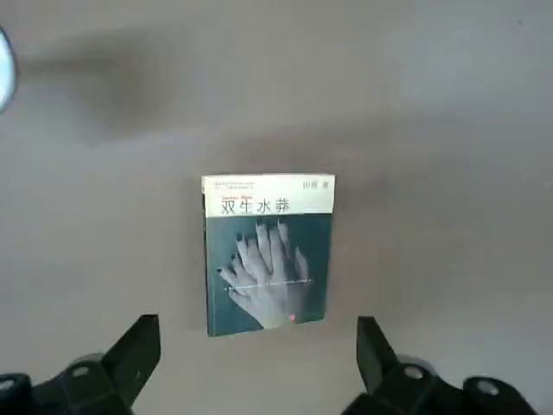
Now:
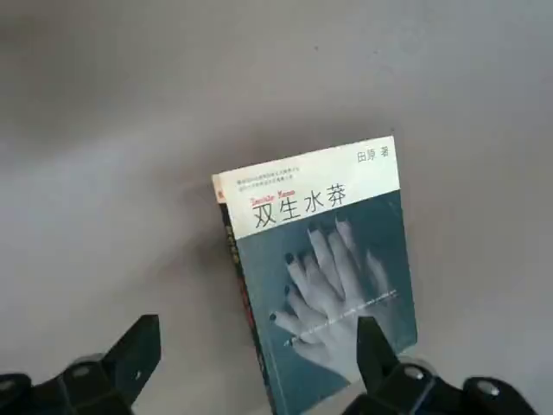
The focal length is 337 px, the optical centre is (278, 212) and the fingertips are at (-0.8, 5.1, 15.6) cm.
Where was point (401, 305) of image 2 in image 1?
[315, 291]
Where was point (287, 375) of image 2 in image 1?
[220, 309]
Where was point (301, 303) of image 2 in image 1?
[240, 268]
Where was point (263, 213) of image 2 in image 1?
[227, 206]
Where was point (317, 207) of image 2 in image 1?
[266, 210]
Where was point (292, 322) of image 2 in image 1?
[232, 277]
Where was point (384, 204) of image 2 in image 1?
[318, 220]
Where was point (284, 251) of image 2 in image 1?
[236, 232]
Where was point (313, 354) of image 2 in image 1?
[241, 301]
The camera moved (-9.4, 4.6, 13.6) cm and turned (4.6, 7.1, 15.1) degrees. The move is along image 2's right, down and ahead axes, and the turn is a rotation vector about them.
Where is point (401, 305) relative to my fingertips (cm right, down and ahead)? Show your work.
Same point in image 1: (315, 291)
Lens distortion: small
Corrected for the turn = (315, 291) rotated by (-4.6, -7.1, -15.1) degrees = (297, 312)
Shift in x = 297 - 401 = -104 px
Pixels from centre = 297 - 278 = 19 px
Depth = (focal length * move right - pixels from centre * move ahead) / shift = (337 * (-9.4) - 19 * 13.6) / (-104) = (-3167.8 - 258.4) / (-104) = -3426.2 / (-104) = 32.9 cm
Right of the camera ~ 12.2 cm
Down from the camera ~ 9.2 cm
From the fingertips = (right, down, depth) - fingertips = (12.2, 9.2, 32.9) - (-0.8, 5.1, 15.6) = (13.0, 4.1, 17.3) cm
If I closed now, would that point be between the fingertips? no
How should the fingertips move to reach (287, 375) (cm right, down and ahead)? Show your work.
Same point in image 1: (220, 309)
Lens distortion: small
Corrected for the turn = (220, 309) rotated by (-4.6, -7.1, -15.1) degrees = (207, 360)
Shift in x = 207 - 287 = -80 px
Pixels from centre = 207 - 278 = -71 px
Depth = (focal length * move right - pixels from centre * move ahead) / shift = (337 * (-9.4) - (-71) * 13.6) / (-80) = (-3167.8 - (-965.6)) / (-80) = -2202.2 / (-80) = 27.5 cm
Right of the camera ~ 0.8 cm
Down from the camera ~ 13.5 cm
From the fingertips = (right, down, depth) - fingertips = (0.8, 13.5, 27.5) - (-0.8, 5.1, 15.6) = (1.6, 8.4, 11.9) cm
If I closed now, would that point be between the fingertips? no
